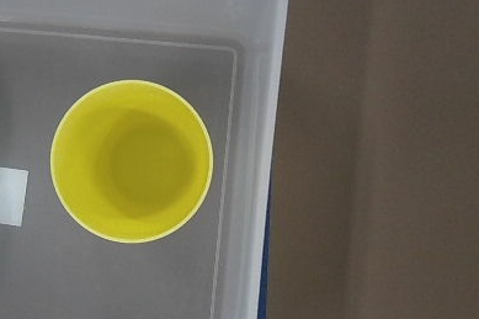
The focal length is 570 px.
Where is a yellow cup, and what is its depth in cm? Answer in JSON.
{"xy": [132, 148], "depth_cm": 34.8}
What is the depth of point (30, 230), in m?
0.355
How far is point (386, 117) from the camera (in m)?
0.348
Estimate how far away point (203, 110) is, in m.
0.352
